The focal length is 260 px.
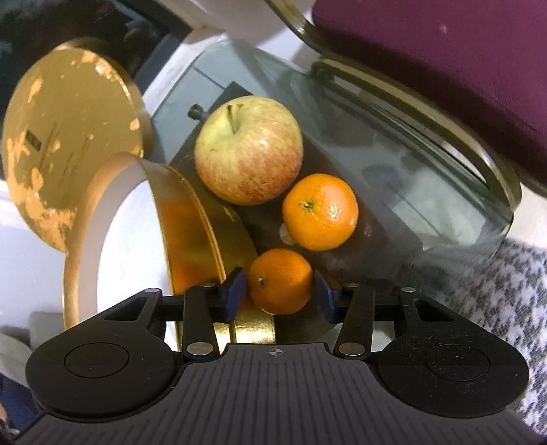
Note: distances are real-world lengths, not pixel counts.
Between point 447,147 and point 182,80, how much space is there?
0.418 metres

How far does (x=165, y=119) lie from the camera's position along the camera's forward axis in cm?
38.0

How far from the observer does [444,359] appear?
0.153ft

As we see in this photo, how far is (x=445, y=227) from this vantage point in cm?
15.2

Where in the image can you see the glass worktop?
[394, 177]

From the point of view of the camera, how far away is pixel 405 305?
7.5 centimetres

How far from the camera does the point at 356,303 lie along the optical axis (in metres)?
0.081

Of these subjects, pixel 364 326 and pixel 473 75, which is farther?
pixel 473 75

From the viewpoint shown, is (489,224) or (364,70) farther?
(364,70)

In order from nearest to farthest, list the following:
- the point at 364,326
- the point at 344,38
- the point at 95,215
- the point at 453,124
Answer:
the point at 364,326
the point at 453,124
the point at 344,38
the point at 95,215

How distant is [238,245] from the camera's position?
0.186 meters

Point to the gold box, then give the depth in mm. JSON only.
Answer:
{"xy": [190, 219], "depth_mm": 165}

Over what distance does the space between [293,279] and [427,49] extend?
209 millimetres

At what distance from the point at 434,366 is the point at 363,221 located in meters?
0.146

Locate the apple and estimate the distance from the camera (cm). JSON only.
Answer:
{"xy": [248, 149], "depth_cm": 14.6}

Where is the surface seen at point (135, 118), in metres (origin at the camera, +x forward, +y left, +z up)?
(0.287, 0.185, 0.138)

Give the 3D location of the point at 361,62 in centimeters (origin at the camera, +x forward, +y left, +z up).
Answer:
(22.3, -9.2, 16.9)

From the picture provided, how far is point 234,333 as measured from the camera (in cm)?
14.1

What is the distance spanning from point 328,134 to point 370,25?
12.7 cm

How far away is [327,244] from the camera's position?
0.487ft
